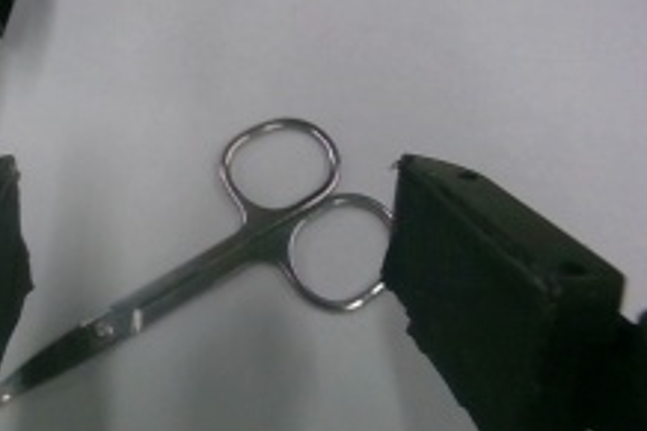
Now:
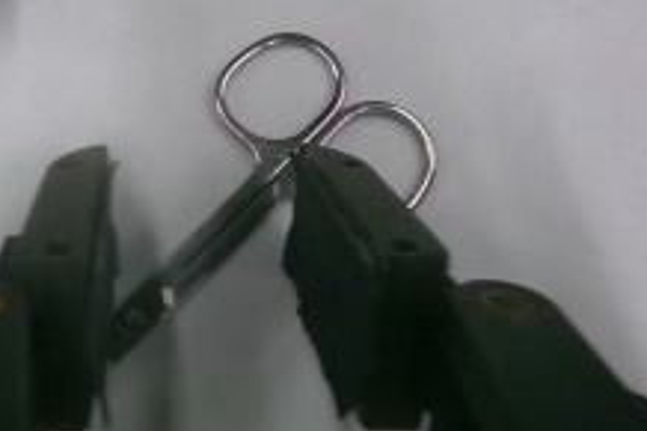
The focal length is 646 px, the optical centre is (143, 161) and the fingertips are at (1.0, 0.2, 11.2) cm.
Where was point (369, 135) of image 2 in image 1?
[352, 219]
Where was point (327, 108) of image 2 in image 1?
[319, 189]
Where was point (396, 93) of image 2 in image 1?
[381, 190]
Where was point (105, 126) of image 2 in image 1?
[101, 161]
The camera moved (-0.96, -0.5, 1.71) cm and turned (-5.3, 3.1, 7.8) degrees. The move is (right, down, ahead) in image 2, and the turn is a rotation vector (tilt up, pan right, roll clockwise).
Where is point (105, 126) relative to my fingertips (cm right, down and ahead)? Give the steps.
In image 1: (101, 161)
Lens distortion: small
With the camera's turn undone = (101, 161) rotated by (5.3, -3.1, -7.8) degrees = (62, 109)
Parallax in x = 62 - 105 = -43 px
Pixels from centre = 62 - 143 = -81 px
Depth = (focal length · move right - pixels from centre · move ahead) / parallax = (646 · (-0.96) - (-81) · 1.71) / (-43) = (-620.16 - (-138.51)) / (-43) = -481.65 / (-43) = 11.2 cm
Right of the camera = (x - centre x) · depth / focal length = (105 - 143) · 11.2 / 646 = -0.7 cm
Down from the camera = (y - centre y) · depth / focal length = (126 - 161) · 11.2 / 646 = -0.6 cm
Offset = (right, down, depth) - fingertips = (-0.7, -0.6, 11.2) - (1.0, 0.2, 11.2) = (-1.7, -0.8, 0.0) cm
Between the fingers? yes
